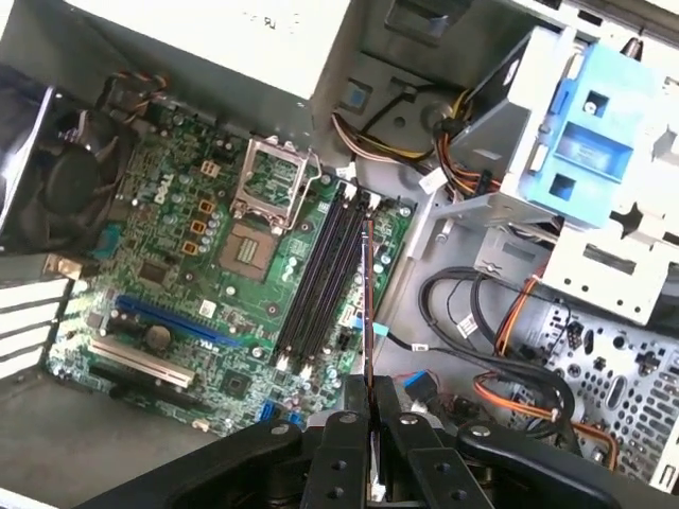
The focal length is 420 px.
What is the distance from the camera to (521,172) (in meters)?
0.21

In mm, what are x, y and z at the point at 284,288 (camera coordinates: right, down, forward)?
(-47, 25, 358)

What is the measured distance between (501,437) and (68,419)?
33.3 centimetres

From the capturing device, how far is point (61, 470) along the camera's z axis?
0.865 feet

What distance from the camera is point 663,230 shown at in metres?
0.21

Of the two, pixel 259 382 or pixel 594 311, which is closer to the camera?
pixel 594 311

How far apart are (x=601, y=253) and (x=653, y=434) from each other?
110mm

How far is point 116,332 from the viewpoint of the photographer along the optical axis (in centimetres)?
35.3

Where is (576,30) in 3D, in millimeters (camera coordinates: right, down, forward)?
(117, -114, 205)

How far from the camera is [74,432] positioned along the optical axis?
30.3cm

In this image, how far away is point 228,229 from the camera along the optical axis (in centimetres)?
35.3

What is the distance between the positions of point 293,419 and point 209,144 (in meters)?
0.24

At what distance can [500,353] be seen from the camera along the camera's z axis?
341 millimetres

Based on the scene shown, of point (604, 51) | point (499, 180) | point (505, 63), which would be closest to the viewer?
point (604, 51)

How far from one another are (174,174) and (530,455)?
335 millimetres

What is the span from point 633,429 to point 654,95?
18.8 centimetres

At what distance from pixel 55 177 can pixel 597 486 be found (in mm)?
276

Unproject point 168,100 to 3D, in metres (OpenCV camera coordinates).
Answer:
(-0.146, -0.135, 0.352)

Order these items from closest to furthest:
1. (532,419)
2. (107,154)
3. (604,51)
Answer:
(604,51)
(107,154)
(532,419)

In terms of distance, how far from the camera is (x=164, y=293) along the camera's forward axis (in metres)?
0.35

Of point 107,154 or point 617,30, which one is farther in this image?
point 107,154

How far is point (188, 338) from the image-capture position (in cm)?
35.8

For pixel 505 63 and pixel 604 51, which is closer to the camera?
pixel 604 51
